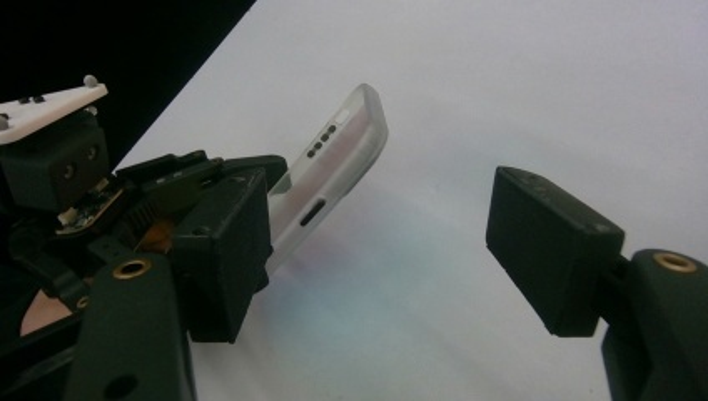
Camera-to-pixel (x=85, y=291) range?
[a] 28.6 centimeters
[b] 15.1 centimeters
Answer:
b
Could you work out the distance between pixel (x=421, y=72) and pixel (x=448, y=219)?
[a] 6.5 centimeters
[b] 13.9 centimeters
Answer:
b
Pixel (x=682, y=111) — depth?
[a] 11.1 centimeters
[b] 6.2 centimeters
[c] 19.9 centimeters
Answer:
c
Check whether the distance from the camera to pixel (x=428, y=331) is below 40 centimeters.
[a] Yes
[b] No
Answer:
a
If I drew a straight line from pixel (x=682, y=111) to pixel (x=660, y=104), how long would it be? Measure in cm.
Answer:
1.1 centimeters
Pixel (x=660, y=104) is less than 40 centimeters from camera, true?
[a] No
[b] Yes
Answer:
b
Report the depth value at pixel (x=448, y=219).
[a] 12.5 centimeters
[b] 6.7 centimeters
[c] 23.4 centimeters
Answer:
c
